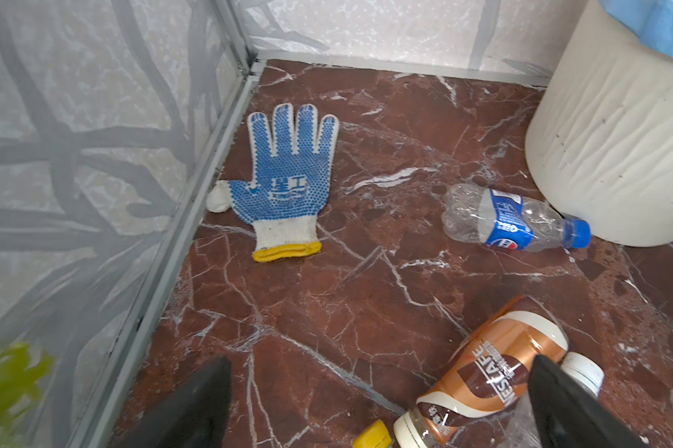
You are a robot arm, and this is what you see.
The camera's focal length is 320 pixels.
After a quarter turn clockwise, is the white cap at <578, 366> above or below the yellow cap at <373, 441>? below
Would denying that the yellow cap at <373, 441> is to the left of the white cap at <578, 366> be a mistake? yes
